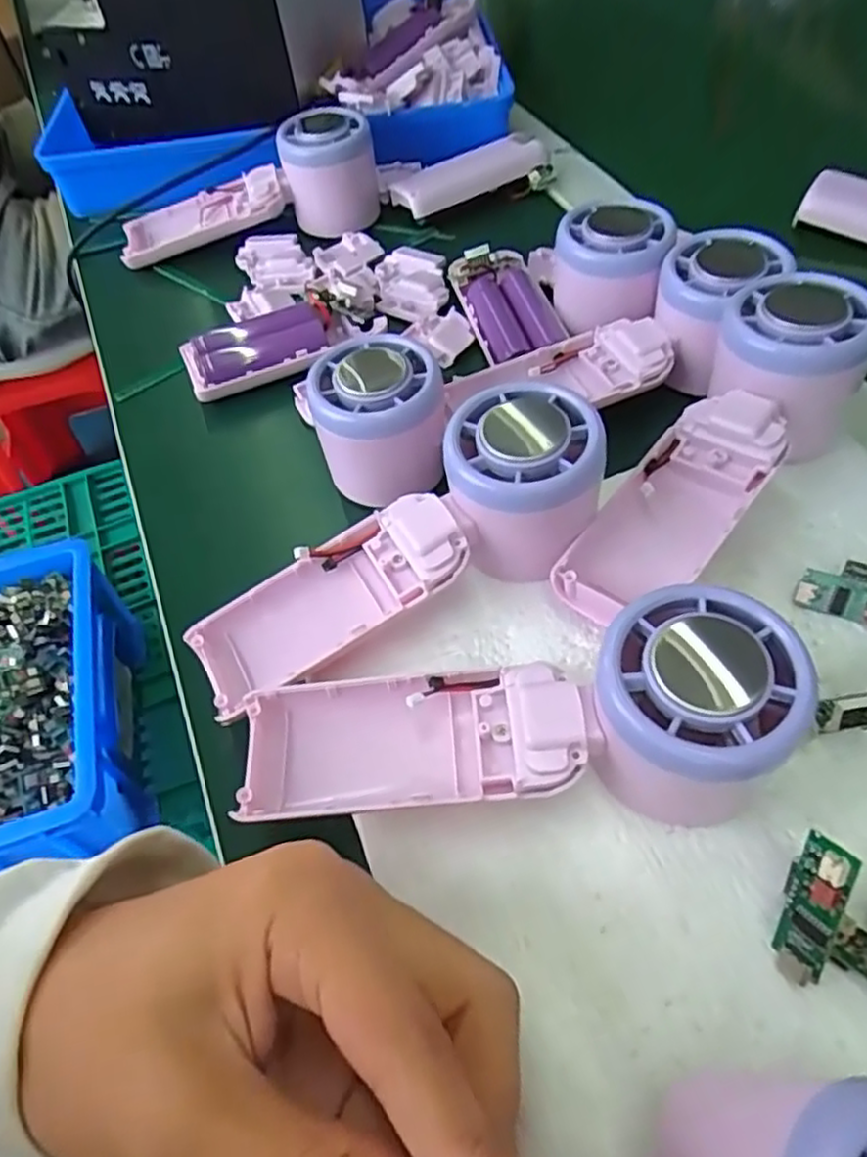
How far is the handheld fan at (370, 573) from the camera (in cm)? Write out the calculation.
Endpoints: (224, 722), (598, 414)
Physical size ≈ 18.3 cm
Apparent size = sqrt((598 - 224)^2 + (722 - 414)^2) = 484 px
Focal length ≈ 710 px
Distance = focal length * physical size / apparent size = 710 * 18.3 / 484 = 26.8 cm
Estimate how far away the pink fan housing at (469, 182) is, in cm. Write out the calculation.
Endpoints: (393, 205), (544, 146)
Physical size ≈ 10.3 cm
Apparent size = sqrt((544 - 393)^2 + (205 - 146)^2) = 162 px
Distance = focal length * physical size / apparent size = 710 * 10.3 / 162 = 45.1 cm
